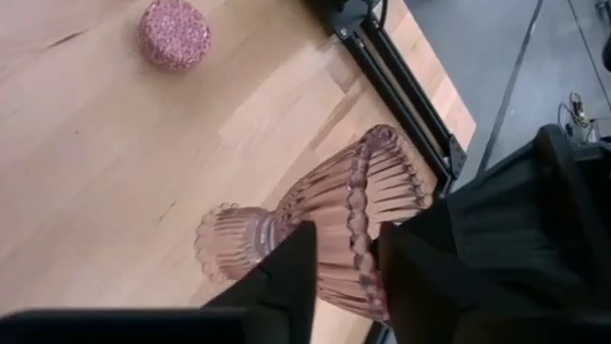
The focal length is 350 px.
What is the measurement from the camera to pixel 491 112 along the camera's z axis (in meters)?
2.533

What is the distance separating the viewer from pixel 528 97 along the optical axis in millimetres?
2955

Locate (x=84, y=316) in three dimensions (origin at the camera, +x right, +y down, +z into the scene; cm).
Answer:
(-2.2, 1.5, 3.6)

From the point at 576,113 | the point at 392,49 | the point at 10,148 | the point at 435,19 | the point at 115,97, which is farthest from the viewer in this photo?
the point at 576,113

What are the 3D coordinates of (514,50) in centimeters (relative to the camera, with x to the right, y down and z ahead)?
(174.4, -101.3, 287.6)

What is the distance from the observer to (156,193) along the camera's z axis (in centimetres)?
34.2

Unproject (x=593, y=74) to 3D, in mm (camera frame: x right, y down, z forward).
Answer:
(3461, -1174, 4100)

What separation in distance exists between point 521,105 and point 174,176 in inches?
125.79

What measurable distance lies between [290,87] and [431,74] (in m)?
0.318

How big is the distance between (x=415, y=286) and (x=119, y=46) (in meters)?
0.359

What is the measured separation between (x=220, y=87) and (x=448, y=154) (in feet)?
1.347

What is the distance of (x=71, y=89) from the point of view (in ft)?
1.020

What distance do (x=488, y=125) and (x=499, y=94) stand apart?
346 mm

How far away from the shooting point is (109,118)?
326mm

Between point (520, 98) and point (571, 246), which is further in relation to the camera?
point (520, 98)

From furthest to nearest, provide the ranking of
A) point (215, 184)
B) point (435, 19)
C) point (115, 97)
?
point (435, 19) → point (215, 184) → point (115, 97)

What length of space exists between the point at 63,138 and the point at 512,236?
0.335m

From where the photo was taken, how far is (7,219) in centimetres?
27.6

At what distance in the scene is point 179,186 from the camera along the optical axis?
13.96 inches

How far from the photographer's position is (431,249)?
8.3cm

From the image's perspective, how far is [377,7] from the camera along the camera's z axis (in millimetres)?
529

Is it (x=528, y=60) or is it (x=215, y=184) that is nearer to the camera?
(x=215, y=184)

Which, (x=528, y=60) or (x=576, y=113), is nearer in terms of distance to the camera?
(x=528, y=60)
